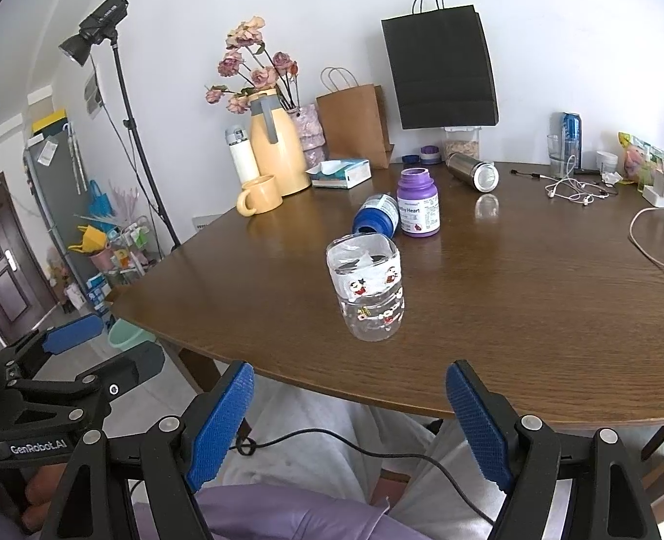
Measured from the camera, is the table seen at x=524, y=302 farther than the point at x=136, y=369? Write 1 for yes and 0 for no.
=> 1
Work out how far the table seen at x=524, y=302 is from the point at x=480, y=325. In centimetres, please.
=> 6.7cm.
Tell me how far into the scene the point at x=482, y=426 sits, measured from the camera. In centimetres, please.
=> 7.3cm.
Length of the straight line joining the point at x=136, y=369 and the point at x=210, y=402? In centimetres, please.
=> 7.0cm.
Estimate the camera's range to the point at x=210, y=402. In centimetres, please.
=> 8.4cm.
